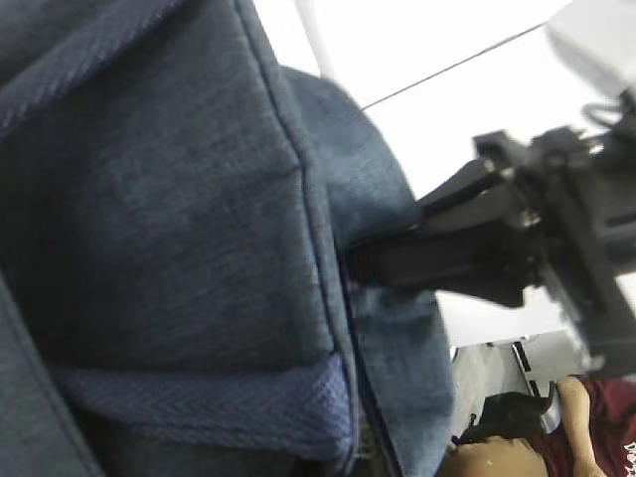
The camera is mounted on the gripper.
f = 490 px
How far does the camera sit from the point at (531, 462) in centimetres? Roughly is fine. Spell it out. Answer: One hundred forty centimetres.
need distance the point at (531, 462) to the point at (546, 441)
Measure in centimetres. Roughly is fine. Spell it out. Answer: Thirteen centimetres.
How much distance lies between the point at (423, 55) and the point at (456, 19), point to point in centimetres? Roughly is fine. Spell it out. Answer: Six centimetres.
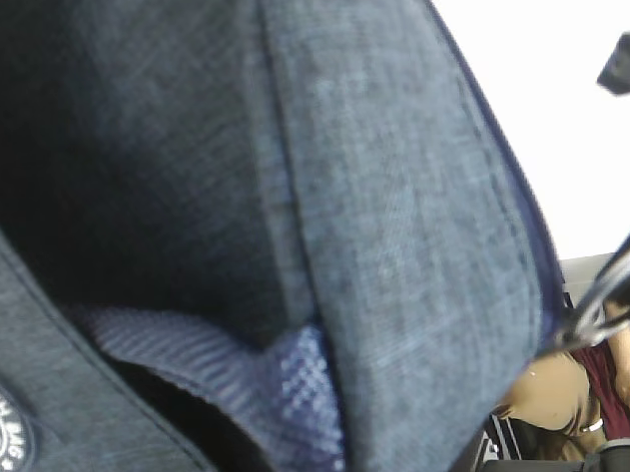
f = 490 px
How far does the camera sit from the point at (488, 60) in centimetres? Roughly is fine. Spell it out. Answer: Sixty-two centimetres.
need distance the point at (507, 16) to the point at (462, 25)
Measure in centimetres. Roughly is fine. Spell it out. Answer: Five centimetres.
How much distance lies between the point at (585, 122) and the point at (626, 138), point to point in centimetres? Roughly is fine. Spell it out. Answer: Five centimetres.
